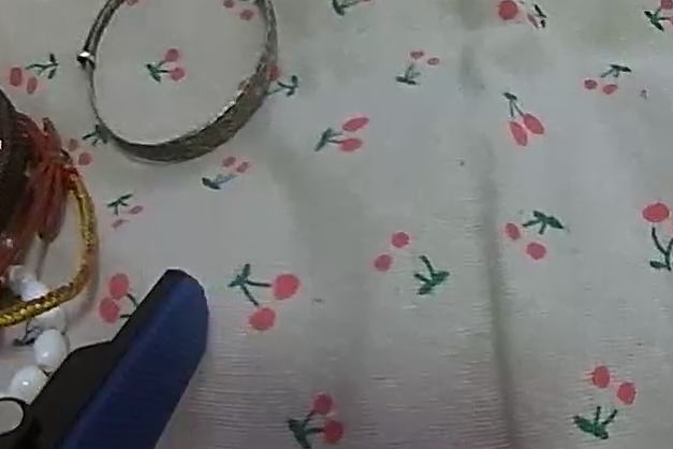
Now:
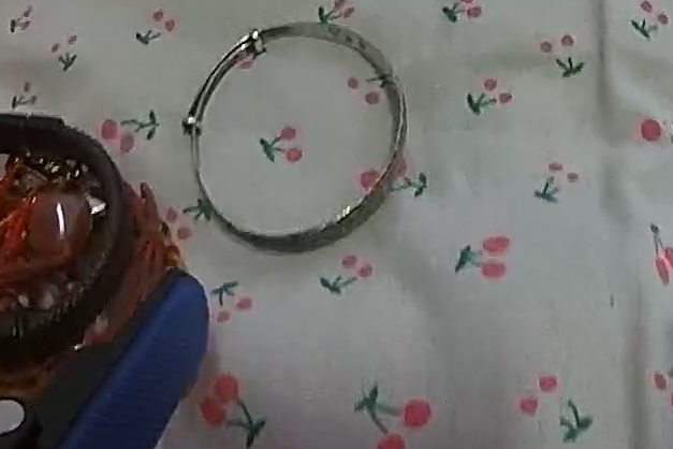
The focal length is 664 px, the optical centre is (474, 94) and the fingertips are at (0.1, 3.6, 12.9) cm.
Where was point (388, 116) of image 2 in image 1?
[260, 29]
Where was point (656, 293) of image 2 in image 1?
[511, 154]
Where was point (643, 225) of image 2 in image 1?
[497, 93]
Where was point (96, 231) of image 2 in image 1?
out of view
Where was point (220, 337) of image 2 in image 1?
[113, 241]
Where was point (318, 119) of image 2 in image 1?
[198, 40]
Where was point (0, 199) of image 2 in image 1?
out of view
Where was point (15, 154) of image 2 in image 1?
out of view
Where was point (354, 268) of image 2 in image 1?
[233, 166]
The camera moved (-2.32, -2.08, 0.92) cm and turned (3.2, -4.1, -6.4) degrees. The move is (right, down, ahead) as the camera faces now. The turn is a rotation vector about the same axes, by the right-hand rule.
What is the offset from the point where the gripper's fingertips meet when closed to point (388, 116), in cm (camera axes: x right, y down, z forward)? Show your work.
In image 1: (260, 29)
Lens distortion: too large to triangulate
Depth ~ 18.0 cm
Right of the camera = (x - centre x) * depth / focal length = (388 - 474) * 18.0 / 664 = -2.3 cm
Down from the camera = (y - centre y) * depth / focal length = (116 - 94) * 18.0 / 664 = 0.6 cm
Offset = (right, down, depth) - fingertips = (-2.3, 0.6, 18.0) - (0.1, 3.6, 12.9) = (-2.4, -3.0, 5.1) cm
Between the fingers? no
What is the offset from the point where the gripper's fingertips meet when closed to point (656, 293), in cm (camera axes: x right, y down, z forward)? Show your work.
In image 1: (511, 154)
Lens distortion: too large to triangulate
Depth ~ 13.7 cm
Right of the camera ~ 4.0 cm
Down from the camera ~ 4.4 cm
Offset = (right, down, depth) - fingertips = (4.0, 4.4, 13.7) - (0.1, 3.6, 12.9) = (3.9, 0.8, 0.8) cm
Between the fingers? maybe
